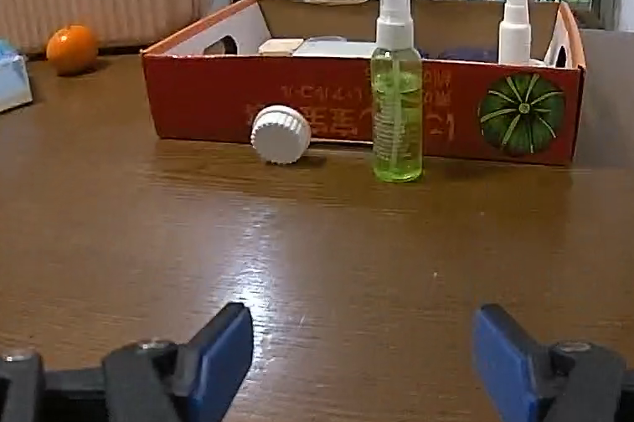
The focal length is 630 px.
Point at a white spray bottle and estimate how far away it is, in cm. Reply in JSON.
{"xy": [515, 27], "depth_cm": 53.1}
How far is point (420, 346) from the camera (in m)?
0.272
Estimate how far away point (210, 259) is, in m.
0.338
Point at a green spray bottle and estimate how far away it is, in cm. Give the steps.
Pixel: (398, 102)
Edges: (371, 80), (422, 80)
Size in the image = 422 - 371 = 51 px
True size: about 3.2 cm
Distance from the camera = focal length * true size / size in the image = 630 * 3.2 / 51 = 39.5 cm
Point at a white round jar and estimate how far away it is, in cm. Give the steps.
Pixel: (282, 136)
Edges: (251, 130), (311, 140)
Size in the image = sqrt((311 - 251)^2 + (140 - 130)^2) = 61 px
True size: about 4.2 cm
Distance from the camera = focal length * true size / size in the image = 630 * 4.2 / 61 = 43.4 cm
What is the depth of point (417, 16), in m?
0.622
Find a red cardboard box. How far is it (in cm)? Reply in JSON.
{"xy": [205, 102], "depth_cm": 46.6}
